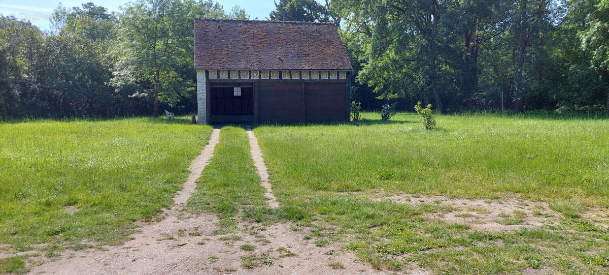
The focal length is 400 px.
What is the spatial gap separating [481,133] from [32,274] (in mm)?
13911

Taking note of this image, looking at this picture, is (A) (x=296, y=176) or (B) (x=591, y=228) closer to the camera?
(B) (x=591, y=228)

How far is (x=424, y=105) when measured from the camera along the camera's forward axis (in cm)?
3600

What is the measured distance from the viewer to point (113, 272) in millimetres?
3840

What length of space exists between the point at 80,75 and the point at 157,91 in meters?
5.68

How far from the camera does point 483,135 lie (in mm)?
13742

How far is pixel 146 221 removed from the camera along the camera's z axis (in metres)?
5.48

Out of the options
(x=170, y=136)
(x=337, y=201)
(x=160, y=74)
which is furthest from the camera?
(x=160, y=74)

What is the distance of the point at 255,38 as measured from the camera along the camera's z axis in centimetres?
2314

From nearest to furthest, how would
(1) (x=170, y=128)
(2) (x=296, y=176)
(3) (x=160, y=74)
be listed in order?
(2) (x=296, y=176) → (1) (x=170, y=128) → (3) (x=160, y=74)

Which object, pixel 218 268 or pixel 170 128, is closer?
pixel 218 268

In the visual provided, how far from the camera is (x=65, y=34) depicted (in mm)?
29484

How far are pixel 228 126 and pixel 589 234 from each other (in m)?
17.5

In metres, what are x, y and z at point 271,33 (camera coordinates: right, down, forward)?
(-1.96, -6.10, 23.78)

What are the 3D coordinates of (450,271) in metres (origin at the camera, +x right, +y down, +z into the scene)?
(1.36, 1.24, 3.76)

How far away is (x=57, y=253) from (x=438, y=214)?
4.71 meters

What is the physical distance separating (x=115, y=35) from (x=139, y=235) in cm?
3618

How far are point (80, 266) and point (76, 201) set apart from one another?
2.70 meters

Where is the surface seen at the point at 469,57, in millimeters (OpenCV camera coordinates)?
(12684, -6176, 31109)

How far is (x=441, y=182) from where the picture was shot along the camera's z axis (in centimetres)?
753

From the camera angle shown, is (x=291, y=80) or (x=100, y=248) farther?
(x=291, y=80)

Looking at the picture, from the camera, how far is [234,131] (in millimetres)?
17281

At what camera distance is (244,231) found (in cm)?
498
